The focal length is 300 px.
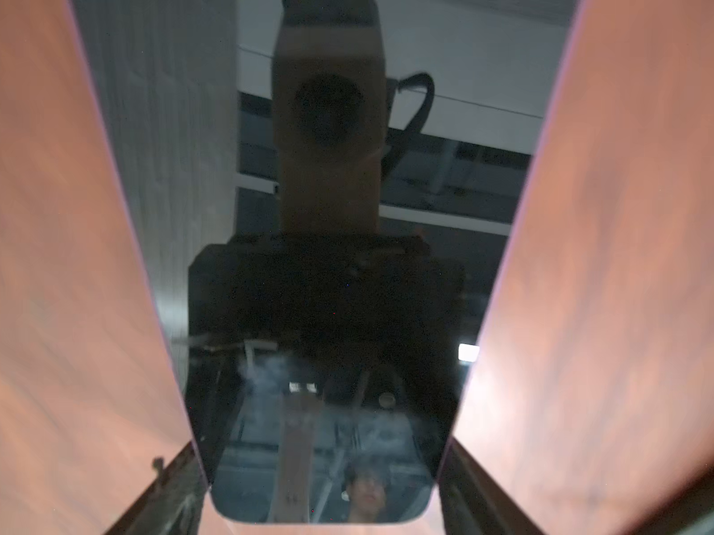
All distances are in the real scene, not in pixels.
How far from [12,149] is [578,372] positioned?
5.89 inches

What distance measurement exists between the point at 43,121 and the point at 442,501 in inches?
4.93

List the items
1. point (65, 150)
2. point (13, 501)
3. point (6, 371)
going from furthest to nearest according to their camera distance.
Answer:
point (13, 501)
point (6, 371)
point (65, 150)

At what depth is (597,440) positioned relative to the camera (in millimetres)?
106

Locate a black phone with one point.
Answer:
(318, 301)

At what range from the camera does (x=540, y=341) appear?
87 mm

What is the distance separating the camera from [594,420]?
4.02 inches

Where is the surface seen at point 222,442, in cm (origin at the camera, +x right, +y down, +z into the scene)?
(-3.3, 3.9, 6.8)

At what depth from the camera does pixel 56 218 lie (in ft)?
0.20

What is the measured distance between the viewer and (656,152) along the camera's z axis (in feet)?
0.23

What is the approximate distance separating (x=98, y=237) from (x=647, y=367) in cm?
15.0

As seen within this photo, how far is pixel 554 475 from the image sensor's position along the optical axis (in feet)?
0.37

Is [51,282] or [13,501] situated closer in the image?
[51,282]

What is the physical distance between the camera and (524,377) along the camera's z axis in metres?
0.09

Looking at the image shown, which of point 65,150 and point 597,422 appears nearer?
point 65,150

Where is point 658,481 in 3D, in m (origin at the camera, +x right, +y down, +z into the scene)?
(0.106, 0.071, 0.118)

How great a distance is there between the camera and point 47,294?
0.226 feet

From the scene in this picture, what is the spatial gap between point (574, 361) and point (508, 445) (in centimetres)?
3.4
